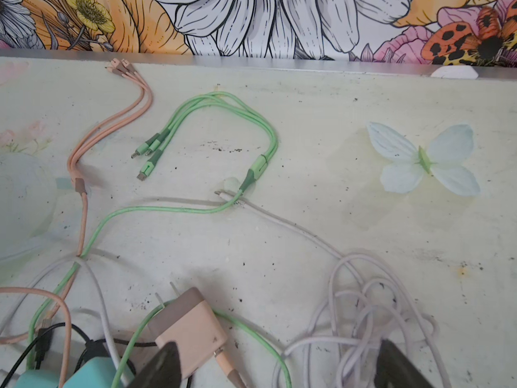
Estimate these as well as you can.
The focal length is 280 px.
* **the pink charger plug near 184,330 offset from gripper (L/R):** left by 6.5 centimeters
* **camera depth of the pink charger plug near 184,330:** 20.0 centimeters
